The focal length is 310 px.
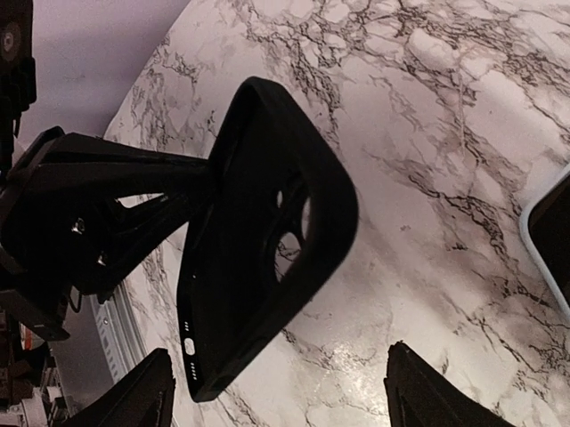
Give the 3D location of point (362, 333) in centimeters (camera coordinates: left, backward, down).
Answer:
(-4.9, -16.1, 6.9)

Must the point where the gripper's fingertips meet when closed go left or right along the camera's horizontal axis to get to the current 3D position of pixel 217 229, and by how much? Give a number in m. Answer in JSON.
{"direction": "left", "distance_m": 0.026}

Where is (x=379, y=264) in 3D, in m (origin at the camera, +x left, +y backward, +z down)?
(-0.057, -0.163, 0.030)

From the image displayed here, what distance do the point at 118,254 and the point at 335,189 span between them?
0.112 metres

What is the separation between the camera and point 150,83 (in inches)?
15.52

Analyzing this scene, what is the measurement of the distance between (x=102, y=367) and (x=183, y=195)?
0.401 metres

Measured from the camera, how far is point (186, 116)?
30.9cm

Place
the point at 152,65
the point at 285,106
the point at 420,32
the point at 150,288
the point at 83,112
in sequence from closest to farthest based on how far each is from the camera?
the point at 285,106, the point at 420,32, the point at 150,288, the point at 152,65, the point at 83,112

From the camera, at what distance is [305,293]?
6.8cm

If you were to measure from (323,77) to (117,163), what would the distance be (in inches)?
6.20

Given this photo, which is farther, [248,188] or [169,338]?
[169,338]

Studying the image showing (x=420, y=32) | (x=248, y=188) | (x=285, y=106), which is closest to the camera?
(x=285, y=106)

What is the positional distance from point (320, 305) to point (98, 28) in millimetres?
497

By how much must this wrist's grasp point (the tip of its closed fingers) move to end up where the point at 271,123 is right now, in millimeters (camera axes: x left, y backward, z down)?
(3, -3, -80)

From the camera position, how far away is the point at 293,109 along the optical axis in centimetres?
8.6

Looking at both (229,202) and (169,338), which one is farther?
(169,338)

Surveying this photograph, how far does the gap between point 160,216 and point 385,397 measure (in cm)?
15.4

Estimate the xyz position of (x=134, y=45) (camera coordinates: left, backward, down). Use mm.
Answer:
(233, -414, -270)

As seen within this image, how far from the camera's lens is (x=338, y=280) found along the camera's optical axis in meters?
0.176

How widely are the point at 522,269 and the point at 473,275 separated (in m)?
0.027

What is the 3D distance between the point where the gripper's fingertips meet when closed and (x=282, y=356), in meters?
0.106

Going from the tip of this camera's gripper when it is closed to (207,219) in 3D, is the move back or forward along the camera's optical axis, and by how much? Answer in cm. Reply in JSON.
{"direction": "forward", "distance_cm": 4.5}

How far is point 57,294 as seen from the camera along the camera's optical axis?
0.111m

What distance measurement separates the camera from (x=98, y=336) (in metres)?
0.380

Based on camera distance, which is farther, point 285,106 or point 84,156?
point 84,156

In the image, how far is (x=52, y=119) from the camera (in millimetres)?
435

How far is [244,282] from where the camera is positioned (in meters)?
0.101
